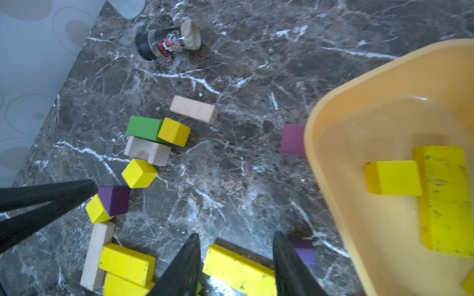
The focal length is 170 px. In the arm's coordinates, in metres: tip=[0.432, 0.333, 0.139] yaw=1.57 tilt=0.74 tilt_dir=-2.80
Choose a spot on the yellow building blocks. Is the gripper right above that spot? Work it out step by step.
Yellow building blocks: at (393, 178)
Going straight down, the gripper lands at: (265, 212)
Offset right in the picture ≈ 0.122 m
Offset up in the picture ≈ 0.038 m
Picture right, in the arm's axes = (cos(yaw), sin(yaw)) = (cos(1.57), sin(1.57)) = (0.001, 1.000)
Picture up, in the arm's axes = (-sin(yaw), cos(yaw)) = (-1.000, 0.001)
Move = offset right * picture right + offset up * picture up = 0.122 * (0.001, 1.000) + 0.038 * (-1.000, 0.001) = (-0.038, 0.122) m
Target = tip + move = (0.432, 0.333) + (-0.038, 0.122) = (0.394, 0.455) m
Length of the move = sqrt((-0.038)^2 + 0.122^2) = 0.128 m
Lined up (within 0.02 m)? 0.128 >= 0.02, so no
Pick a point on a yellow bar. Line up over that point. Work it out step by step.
Yellow bar: at (238, 269)
Going straight down, the gripper lands at: (265, 212)
Offset right in the picture ≈ -0.031 m
Offset up in the picture ≈ -0.059 m
Picture right, in the arm's axes = (cos(yaw), sin(yaw)) = (cos(1.57), sin(1.57)) = (0.001, 1.000)
Picture up, in the arm's axes = (-sin(yaw), cos(yaw)) = (-1.000, 0.001)
Move = offset right * picture right + offset up * picture up = -0.031 * (0.001, 1.000) + (-0.059) * (-1.000, 0.001) = (0.059, -0.031) m
Target = tip + move = (0.432, 0.333) + (0.059, -0.031) = (0.491, 0.302) m
Length of the move = sqrt(0.059^2 + (-0.031)^2) = 0.067 m
Lined up already (within 0.02 m)? 0.067 >= 0.02, so no
